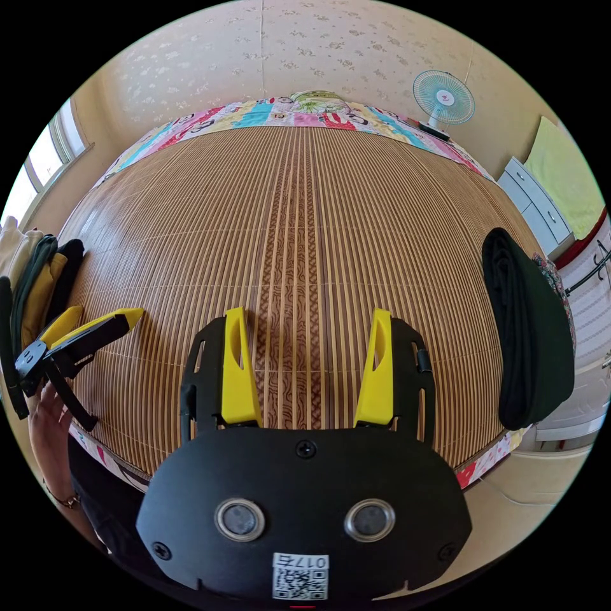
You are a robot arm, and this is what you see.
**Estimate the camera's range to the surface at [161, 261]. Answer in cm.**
16

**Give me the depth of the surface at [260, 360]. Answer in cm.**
12

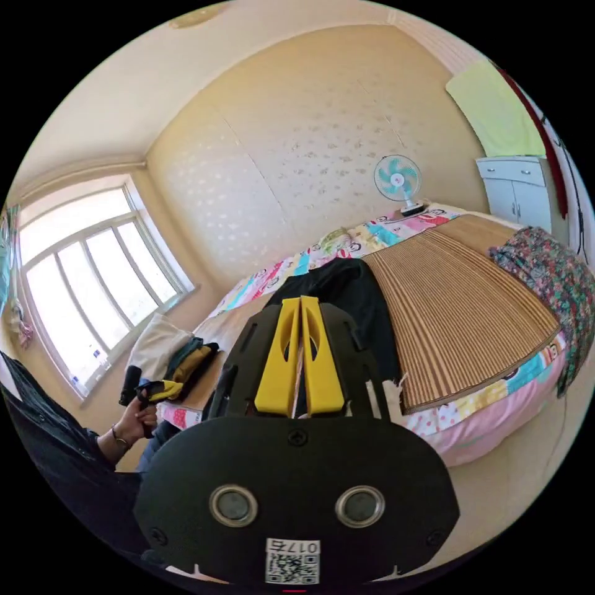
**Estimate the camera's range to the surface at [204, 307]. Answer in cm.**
182

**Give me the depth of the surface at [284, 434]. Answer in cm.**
4

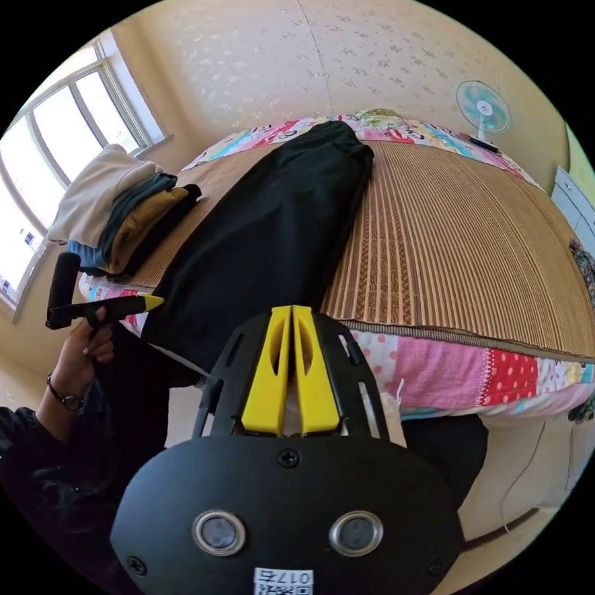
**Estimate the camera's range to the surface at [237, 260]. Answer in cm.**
25

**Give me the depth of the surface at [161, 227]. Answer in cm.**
38

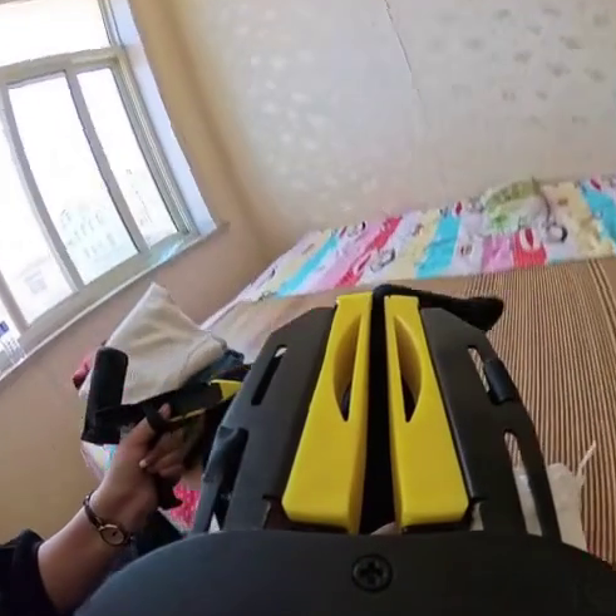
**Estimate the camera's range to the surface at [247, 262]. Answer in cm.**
214

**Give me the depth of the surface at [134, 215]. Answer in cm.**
188

